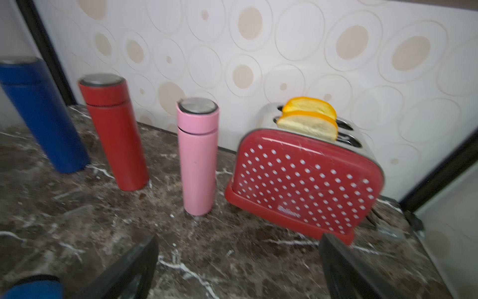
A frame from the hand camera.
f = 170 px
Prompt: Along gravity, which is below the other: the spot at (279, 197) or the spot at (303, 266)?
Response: The spot at (303, 266) is lower.

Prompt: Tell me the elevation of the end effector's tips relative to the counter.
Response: The tips are 9.0 in up.

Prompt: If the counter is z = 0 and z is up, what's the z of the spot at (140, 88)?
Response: It's 4.1 in up.

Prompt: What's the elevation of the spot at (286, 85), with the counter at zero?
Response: It's 8.3 in up.

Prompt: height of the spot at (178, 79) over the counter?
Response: It's 6.3 in up.

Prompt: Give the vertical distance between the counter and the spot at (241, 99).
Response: It's 5.8 in up.

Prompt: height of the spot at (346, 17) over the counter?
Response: Its height is 14.0 in.

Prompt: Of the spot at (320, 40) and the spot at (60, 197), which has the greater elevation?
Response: It's the spot at (320, 40).

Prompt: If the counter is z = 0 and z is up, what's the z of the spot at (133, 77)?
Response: Its height is 5.2 in.

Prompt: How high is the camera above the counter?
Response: It's 12.8 in up.

